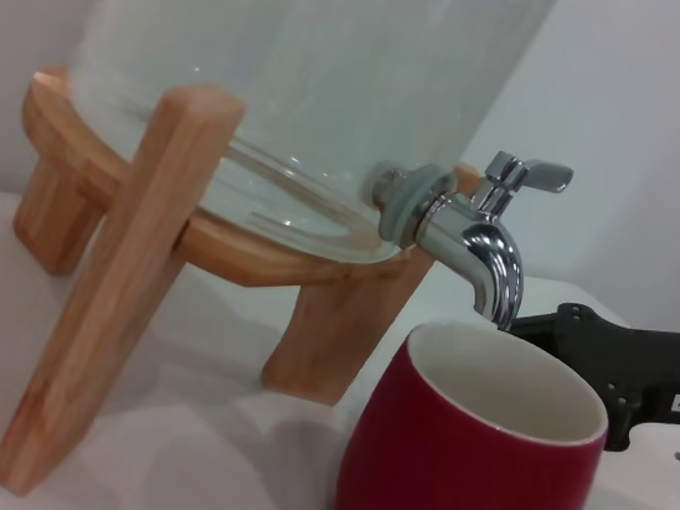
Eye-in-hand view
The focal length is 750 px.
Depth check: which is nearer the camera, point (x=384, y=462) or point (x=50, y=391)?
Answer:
Point (x=50, y=391)
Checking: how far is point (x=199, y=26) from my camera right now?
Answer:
Around 24.7 centimetres
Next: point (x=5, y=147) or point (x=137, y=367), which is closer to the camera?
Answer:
Point (x=137, y=367)
